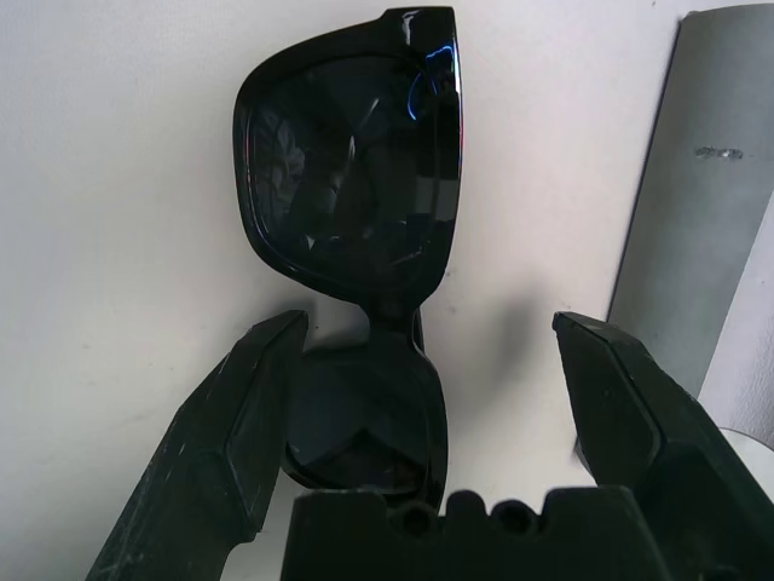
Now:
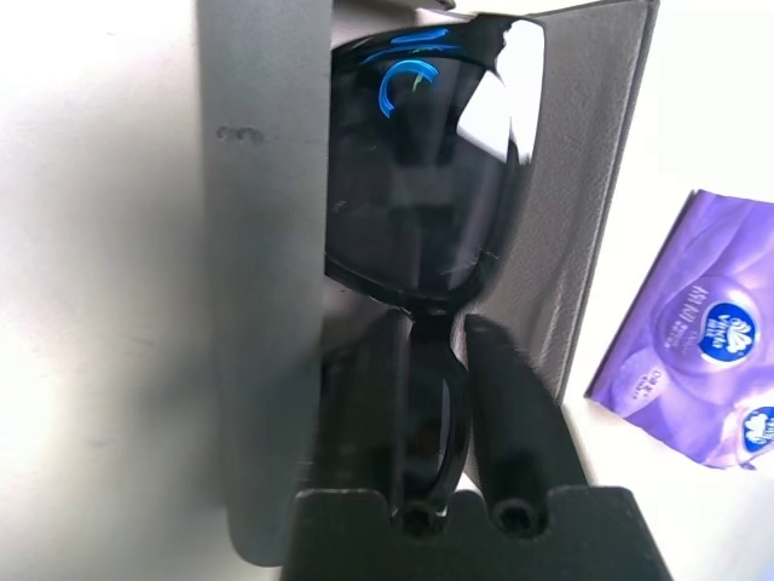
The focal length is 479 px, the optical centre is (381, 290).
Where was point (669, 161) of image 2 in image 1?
out of view
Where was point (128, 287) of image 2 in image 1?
[580, 257]
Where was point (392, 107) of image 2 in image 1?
moved
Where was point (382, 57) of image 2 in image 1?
moved
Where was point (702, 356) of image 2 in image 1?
out of view
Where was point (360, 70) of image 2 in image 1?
moved
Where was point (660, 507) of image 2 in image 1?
out of view
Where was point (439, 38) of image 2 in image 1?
moved
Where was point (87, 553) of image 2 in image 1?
[491, 456]
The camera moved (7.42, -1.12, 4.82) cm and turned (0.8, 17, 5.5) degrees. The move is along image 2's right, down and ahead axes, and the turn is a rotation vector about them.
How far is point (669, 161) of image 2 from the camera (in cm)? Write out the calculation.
Same point in image 1: out of view, so can't triangulate
Estimated depth ≈ 21.6 cm
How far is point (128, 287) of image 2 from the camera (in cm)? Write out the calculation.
Same point in image 1: (580, 257)
Lens distortion: small
Corrected for the turn = (580, 257) rotated by (-0.8, -17, -5.5) degrees = (424, 255)
Shift in x = 424 − 128 = 296 px
Pixels from centre = 424 − 381 = 43 px
Depth = (focal length × move right − pixels from centre × move ahead) / shift = (479 × 7.42 − 43 × 4.82) / 296 = (3554.18 − 207.26) / 296 = 3346.92 / 296 = 11.3 cm
